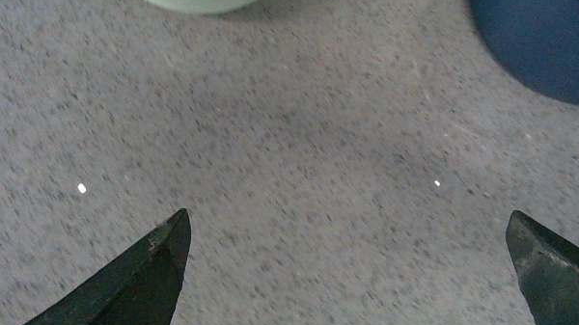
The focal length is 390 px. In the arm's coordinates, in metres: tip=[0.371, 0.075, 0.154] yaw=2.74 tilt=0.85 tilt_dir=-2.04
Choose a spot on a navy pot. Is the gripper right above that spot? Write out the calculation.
Navy pot: at (543, 27)
Where the gripper would land: (302, 241)
Offset right in the image ~ 0.131 m
Offset up in the image ~ 0.118 m
Image right, in the arm's axes = (cos(yaw), sin(yaw)) = (cos(2.74), sin(2.74)) = (-0.920, 0.391)
Image up, in the arm's axes = (-sin(yaw), cos(yaw)) = (-0.391, -0.920)
Move = offset right * image right + offset up * image up = 0.131 * (-0.920, 0.391) + 0.118 * (-0.391, -0.920) = (-0.167, -0.057) m
Goal = tip + move = (0.371, 0.075) + (-0.167, -0.057) = (0.204, 0.018) m
Length of the move = sqrt((-0.167)**2 + (-0.057)**2) = 0.176 m
Lined up (within 0.02 m)? 0.176 >= 0.02, so no
